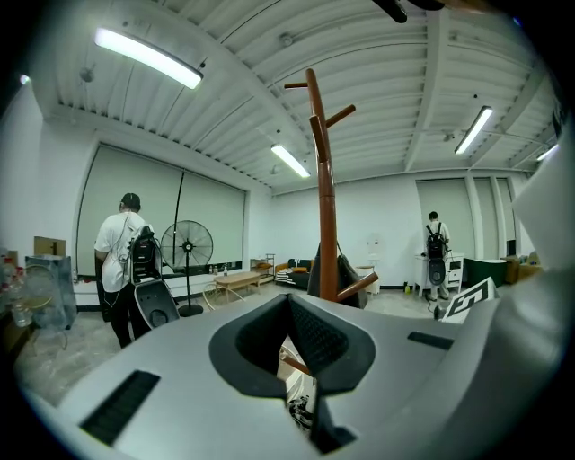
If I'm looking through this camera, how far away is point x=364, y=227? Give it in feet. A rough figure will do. 12 feet
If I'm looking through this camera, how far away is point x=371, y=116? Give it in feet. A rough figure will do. 6 feet
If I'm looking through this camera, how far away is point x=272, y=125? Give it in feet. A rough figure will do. 7 feet
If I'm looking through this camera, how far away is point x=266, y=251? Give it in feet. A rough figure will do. 18 feet
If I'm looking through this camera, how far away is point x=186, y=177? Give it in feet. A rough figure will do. 10 feet
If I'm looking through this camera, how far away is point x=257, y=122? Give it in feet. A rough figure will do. 7 feet
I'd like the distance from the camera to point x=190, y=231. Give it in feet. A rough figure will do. 7 feet
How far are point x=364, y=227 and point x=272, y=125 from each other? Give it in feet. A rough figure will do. 12 feet
